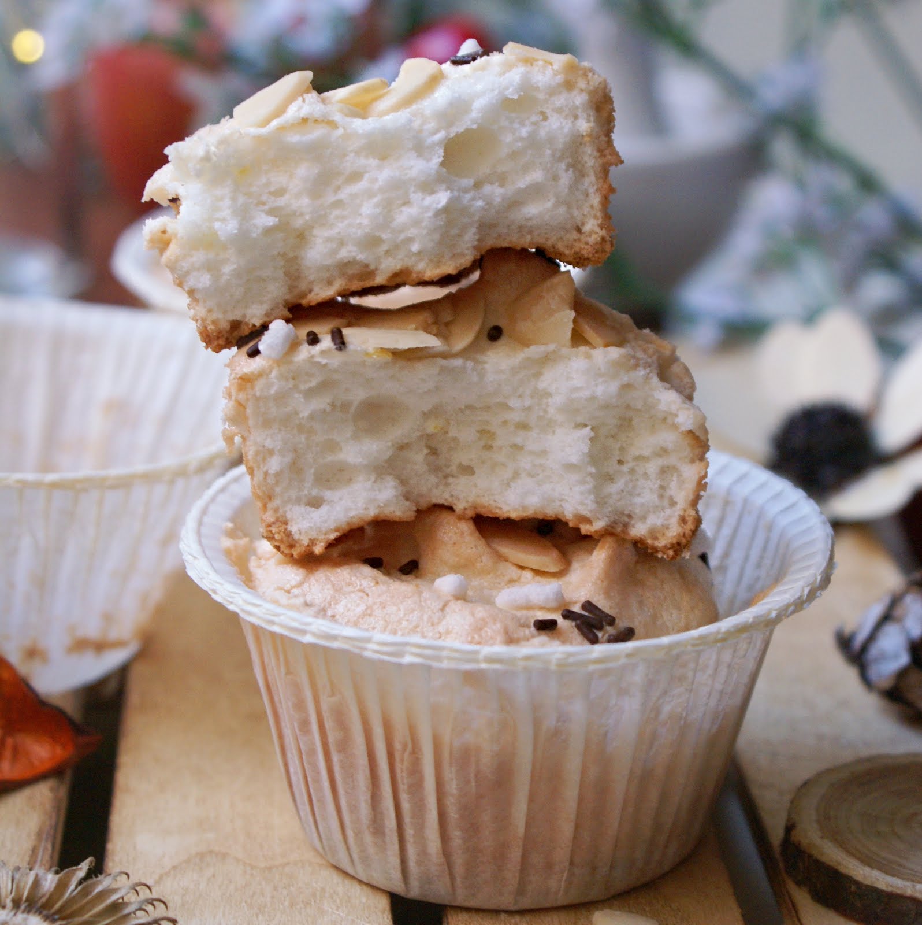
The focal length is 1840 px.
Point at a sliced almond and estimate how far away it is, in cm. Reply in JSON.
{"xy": [388, 339], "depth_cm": 20.5}
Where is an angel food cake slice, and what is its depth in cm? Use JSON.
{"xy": [472, 413], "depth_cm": 21.2}
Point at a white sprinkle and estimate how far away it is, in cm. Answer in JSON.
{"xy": [531, 596], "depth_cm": 20.6}
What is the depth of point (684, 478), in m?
0.211
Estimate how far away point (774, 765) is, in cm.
24.4
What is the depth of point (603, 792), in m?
0.208
